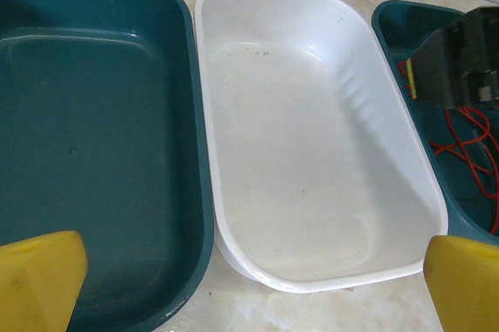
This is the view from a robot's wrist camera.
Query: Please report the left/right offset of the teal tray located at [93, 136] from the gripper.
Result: 11.9 cm to the left
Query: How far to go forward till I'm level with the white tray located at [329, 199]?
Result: approx. 15.9 cm
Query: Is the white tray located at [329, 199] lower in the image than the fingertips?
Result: no
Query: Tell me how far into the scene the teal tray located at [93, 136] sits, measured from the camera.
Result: approx. 25.2 cm
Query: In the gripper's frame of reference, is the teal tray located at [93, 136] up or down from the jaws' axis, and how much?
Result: 4.6 cm down
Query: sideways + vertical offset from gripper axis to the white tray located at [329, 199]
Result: 6.1 cm to the right; 10.7 cm down
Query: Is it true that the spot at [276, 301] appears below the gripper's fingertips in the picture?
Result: yes
